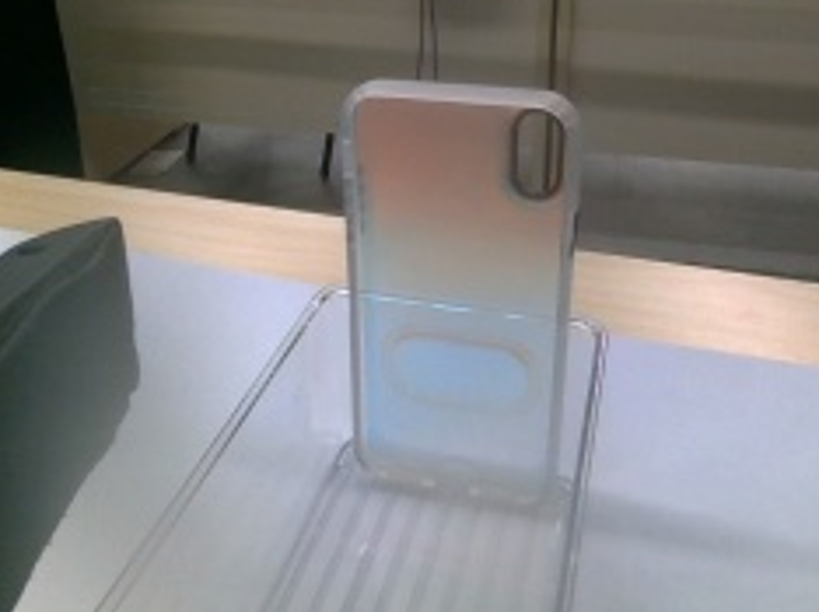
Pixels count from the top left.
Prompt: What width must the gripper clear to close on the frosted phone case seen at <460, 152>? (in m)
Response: 0.073 m

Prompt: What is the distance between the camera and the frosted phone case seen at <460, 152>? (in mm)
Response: 234 mm

